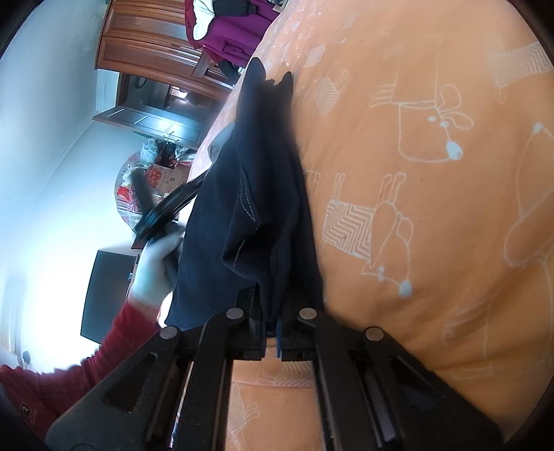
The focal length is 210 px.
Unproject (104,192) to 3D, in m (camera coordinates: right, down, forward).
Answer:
(-1.948, -0.359, 1.831)

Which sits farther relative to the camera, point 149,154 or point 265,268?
point 149,154

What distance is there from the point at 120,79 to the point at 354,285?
353.1cm

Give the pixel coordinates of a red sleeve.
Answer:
(69, 375)

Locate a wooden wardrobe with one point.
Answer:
[145,45]

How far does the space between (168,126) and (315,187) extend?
2816 mm

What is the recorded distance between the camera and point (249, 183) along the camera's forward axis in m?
0.128

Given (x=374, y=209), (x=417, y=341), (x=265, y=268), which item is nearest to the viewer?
(x=417, y=341)

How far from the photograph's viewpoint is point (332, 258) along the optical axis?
0.095 metres

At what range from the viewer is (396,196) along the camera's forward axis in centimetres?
6.9

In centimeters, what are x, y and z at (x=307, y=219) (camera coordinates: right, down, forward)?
(1.7, -0.3, 11.7)

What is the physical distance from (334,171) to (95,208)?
8.479 feet

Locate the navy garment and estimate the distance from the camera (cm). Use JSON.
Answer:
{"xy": [263, 180], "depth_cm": 13.0}

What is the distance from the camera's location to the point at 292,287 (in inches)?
4.02

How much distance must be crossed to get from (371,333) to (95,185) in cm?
279.6

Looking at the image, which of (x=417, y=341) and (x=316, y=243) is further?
(x=316, y=243)

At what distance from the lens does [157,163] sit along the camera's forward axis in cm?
200.4

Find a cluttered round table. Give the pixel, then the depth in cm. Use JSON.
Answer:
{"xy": [156, 173], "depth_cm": 187.4}

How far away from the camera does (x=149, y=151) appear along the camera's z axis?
6.544 feet

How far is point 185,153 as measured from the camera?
2152 mm

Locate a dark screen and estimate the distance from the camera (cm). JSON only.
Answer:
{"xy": [107, 291], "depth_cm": 137.6}

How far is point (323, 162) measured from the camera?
11.6 centimetres

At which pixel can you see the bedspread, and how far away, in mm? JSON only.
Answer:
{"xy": [433, 208], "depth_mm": 55}
